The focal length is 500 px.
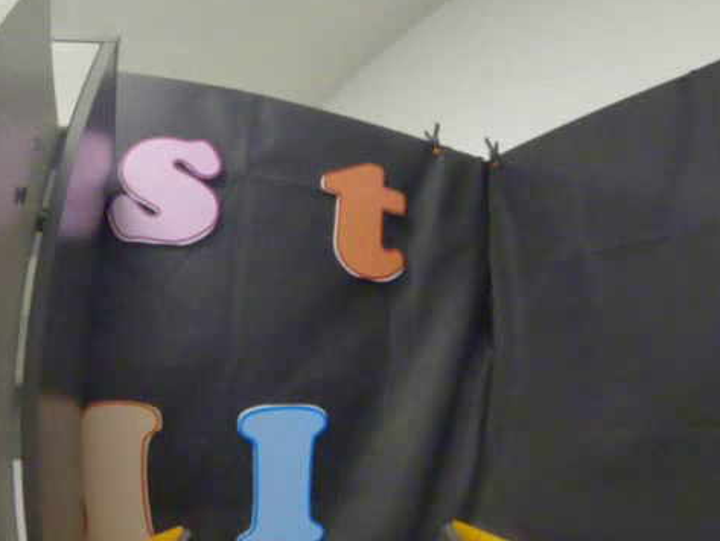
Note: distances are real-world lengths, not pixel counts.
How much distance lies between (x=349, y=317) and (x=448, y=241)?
319 mm

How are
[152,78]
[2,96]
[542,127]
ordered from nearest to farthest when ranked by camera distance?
1. [2,96]
2. [152,78]
3. [542,127]

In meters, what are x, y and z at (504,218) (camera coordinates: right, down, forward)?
(0.334, -0.141, 1.089)

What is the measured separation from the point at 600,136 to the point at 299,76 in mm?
1617

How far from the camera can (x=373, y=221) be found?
0.980 m

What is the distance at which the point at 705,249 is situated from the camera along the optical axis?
2.160 feet

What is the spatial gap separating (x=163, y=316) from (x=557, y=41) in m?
1.198

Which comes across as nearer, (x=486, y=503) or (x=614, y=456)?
(x=614, y=456)

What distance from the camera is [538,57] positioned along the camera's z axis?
113.9 centimetres

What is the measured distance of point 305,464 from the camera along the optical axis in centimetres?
77.9

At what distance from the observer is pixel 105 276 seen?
70.4 cm

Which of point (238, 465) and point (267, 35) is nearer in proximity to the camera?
point (238, 465)

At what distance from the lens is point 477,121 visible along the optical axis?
4.260ft

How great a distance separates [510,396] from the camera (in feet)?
3.063

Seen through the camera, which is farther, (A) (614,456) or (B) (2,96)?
(A) (614,456)

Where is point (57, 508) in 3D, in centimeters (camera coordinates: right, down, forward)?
(-30.7, 26.7, 36.8)

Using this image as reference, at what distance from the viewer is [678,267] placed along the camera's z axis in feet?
2.294

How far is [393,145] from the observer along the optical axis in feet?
3.517

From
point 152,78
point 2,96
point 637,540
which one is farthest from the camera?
point 152,78

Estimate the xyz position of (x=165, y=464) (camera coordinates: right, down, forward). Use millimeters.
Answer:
(-308, 344, 669)

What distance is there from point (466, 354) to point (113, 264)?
70.8 cm

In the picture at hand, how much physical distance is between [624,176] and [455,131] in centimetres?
63.3

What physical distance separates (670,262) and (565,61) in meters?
0.666
